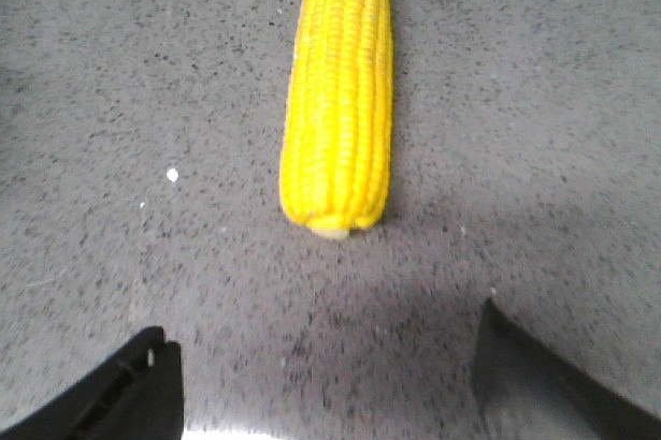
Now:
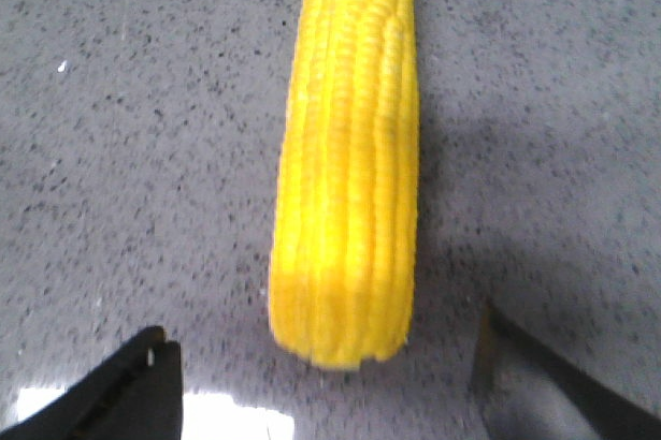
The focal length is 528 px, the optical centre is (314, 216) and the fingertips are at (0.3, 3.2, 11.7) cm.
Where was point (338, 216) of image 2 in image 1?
[331, 114]
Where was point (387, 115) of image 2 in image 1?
[368, 48]
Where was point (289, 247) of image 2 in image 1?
[296, 141]
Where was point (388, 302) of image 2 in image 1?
[368, 176]
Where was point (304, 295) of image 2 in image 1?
[307, 170]
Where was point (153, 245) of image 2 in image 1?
[189, 162]
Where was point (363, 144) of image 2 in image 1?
[350, 66]
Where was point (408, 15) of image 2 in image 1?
out of view
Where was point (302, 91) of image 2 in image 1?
[305, 35]
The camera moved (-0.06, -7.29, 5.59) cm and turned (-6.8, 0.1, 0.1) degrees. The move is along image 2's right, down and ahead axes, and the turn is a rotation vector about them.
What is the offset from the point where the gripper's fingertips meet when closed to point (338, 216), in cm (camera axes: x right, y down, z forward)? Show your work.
Match in image 1: (331, 114)
Lens distortion: small
Corrected for the turn = (331, 114) rotated by (6.8, -0.1, -0.1) degrees = (330, 47)
Disparity in y = 47 - 216 = -169 px
Pixels from centre = 47 - 216 = -169 px
Depth = (focal length * move down - pixels from centre * move ahead) / disparity = (528 * (-7.29) - (-169) * 5.59) / (-169) = (-3849.12 - (-944.71)) / (-169) = -2904.41 / (-169) = 17.2 cm
Right of the camera = (x - centre x) * depth / focal length = (338 - 314) * 17.2 / 528 = 0.8 cm
Down from the camera = (y - centre y) * depth / focal length = (216 - 216) * 17.2 / 528 = 0.0 cm
Offset = (right, down, depth) - fingertips = (0.8, 0.0, 17.2) - (0.3, 3.2, 11.7) = (0.5, -3.2, 5.5) cm
Would the fingertips close on that exact spot? no
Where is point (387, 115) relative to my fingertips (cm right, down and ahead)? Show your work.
Match in image 1: (368, 48)
Lens distortion: small
Corrected for the turn = (368, 48) rotated by (6.8, -0.1, -0.1) degrees = (369, -24)
Disparity in y = -24 - 115 = -139 px
Pixels from centre = -24 - 216 = -240 px
Depth = (focal length * move down - pixels from centre * move ahead) / disparity = (528 * (-7.29) - (-240) * 5.59) / (-139) = (-3849.12 - (-1341.6)) / (-139) = -2507.52 / (-139) = 18.0 cm
Right of the camera = (x - centre x) * depth / focal length = (387 - 314) * 18.0 / 528 = 2.5 cm
Down from the camera = (y - centre y) * depth / focal length = (115 - 216) * 18.0 / 528 = -3.4 cm
Offset = (right, down, depth) - fingertips = (2.5, -3.4, 18.0) - (0.3, 3.2, 11.7) = (2.2, -6.6, 6.3) cm
Would the fingertips close on that exact spot? no
